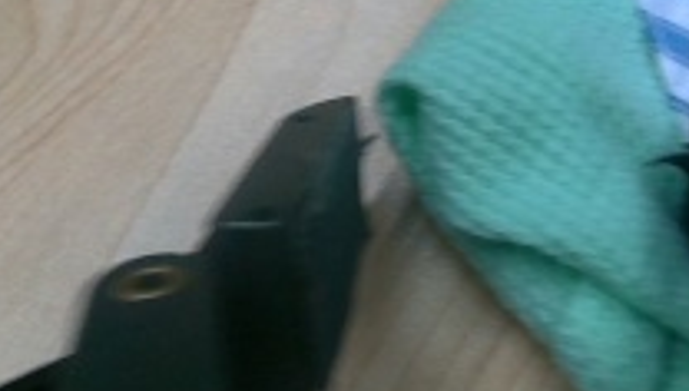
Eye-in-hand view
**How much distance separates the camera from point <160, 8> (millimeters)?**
130

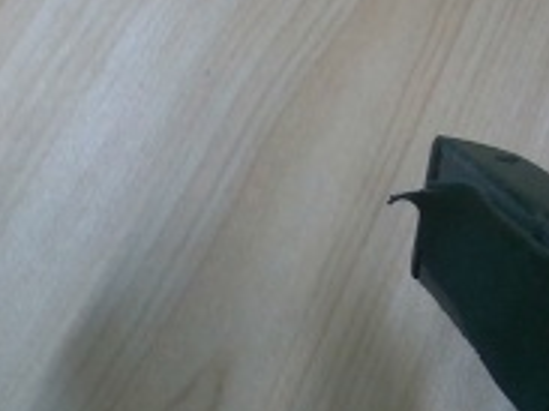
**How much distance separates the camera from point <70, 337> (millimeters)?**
117

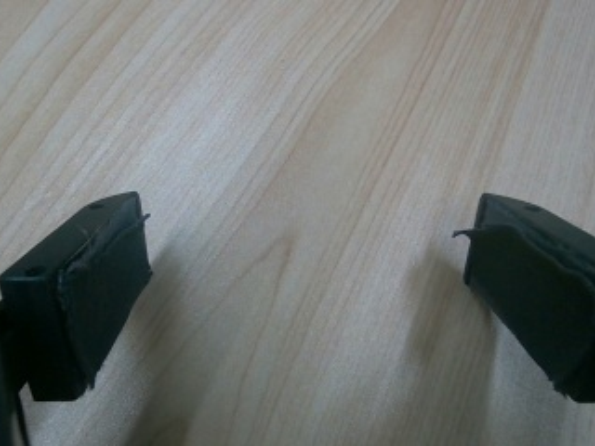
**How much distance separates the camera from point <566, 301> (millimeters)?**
65

